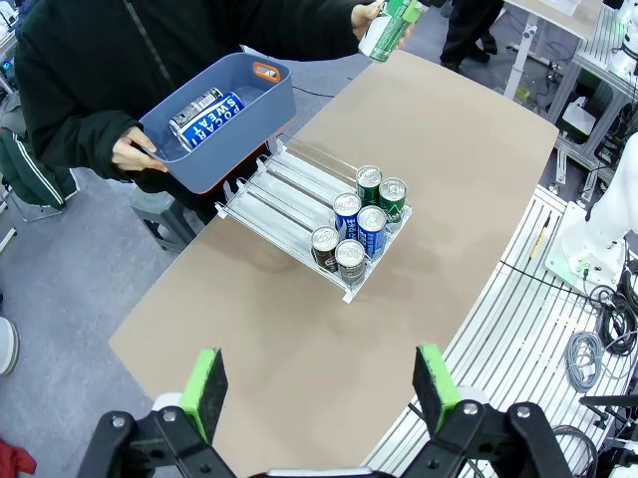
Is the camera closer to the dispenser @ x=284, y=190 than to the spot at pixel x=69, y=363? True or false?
True
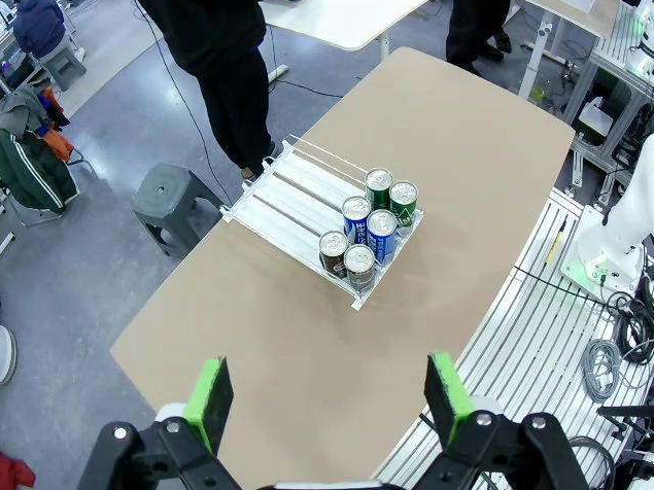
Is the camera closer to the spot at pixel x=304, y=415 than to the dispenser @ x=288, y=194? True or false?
True
